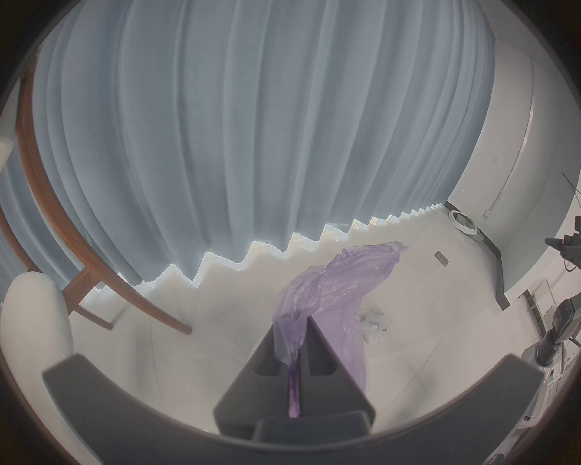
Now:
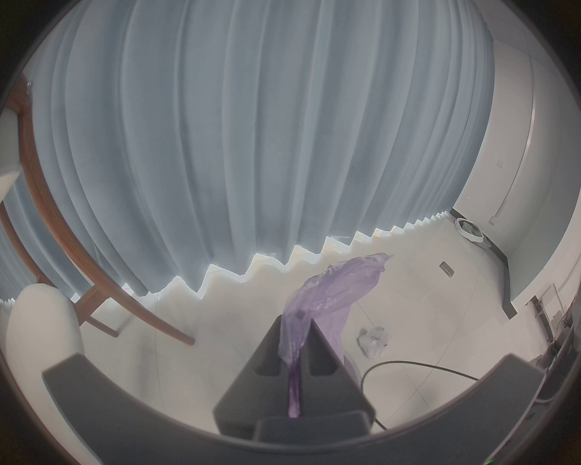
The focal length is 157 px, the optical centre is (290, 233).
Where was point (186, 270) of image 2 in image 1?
[181, 257]
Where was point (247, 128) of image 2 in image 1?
[247, 108]
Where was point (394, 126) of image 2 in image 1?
[394, 113]
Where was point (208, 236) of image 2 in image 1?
[205, 222]
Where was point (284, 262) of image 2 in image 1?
[283, 250]
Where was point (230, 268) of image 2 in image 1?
[227, 255]
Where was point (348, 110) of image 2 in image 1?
[350, 95]
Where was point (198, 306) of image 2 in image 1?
[195, 295]
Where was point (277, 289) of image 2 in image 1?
[275, 276]
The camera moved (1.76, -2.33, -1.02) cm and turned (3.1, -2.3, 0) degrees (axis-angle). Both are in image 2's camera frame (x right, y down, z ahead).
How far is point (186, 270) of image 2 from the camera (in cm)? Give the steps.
Same point in image 1: (181, 257)
Lens distortion: too large to triangulate
Estimated depth ≈ 46.1 cm
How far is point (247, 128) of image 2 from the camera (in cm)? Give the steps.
Same point in image 1: (247, 108)
Lens distortion: too large to triangulate
Estimated depth ≈ 33.8 cm
